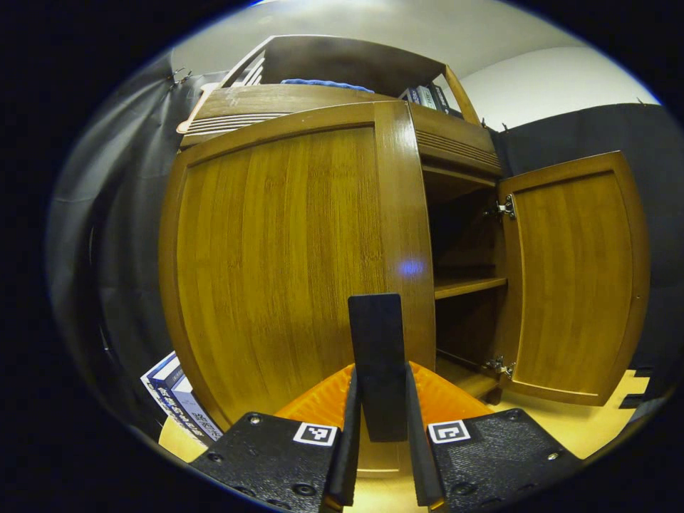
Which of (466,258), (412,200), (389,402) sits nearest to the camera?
(389,402)

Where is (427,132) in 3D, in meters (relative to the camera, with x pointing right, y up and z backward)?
(0.121, 0.217, -0.284)

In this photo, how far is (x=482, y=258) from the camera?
15.77 inches

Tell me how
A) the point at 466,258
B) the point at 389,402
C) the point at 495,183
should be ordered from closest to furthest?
the point at 389,402 < the point at 495,183 < the point at 466,258

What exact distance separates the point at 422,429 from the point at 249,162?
238mm

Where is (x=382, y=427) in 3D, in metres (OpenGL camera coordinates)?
(0.019, -0.120, -0.101)

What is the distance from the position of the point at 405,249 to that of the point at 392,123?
137 mm

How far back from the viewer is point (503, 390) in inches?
12.60

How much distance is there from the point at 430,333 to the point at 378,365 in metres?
0.066

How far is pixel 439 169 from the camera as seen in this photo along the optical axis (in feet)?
0.965

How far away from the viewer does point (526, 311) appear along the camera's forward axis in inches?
11.42

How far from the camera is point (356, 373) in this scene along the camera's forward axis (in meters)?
0.114

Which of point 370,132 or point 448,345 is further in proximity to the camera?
point 448,345

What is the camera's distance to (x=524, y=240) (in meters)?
0.295

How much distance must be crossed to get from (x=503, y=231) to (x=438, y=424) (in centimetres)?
40.7

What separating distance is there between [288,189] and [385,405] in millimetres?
184

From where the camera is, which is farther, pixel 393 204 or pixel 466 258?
pixel 466 258

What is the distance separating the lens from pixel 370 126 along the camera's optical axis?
183 millimetres

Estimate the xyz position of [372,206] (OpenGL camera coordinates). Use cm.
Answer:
(2.3, 4.4, -17.1)

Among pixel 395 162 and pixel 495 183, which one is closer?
pixel 395 162

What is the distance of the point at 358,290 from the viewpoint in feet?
0.529

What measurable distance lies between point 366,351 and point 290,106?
31.1 cm

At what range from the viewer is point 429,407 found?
7.4 centimetres
